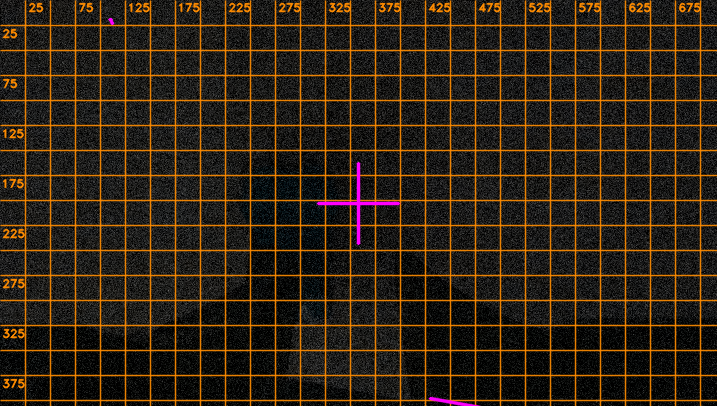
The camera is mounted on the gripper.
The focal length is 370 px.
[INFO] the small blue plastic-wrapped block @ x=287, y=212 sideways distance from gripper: Left: 2.3 centimetres
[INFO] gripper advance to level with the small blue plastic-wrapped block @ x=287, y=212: 0.8 centimetres
